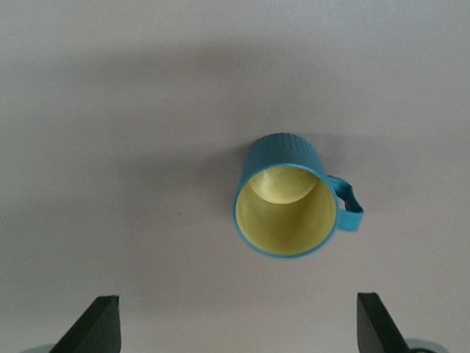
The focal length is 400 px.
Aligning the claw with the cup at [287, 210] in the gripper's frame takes 3.4 centimeters to the right and 2.2 centimeters down.
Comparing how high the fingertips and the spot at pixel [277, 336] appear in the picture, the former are higher.
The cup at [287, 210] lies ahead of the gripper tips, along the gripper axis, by 23.1 centimeters.
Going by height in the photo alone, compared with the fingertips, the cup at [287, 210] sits higher.
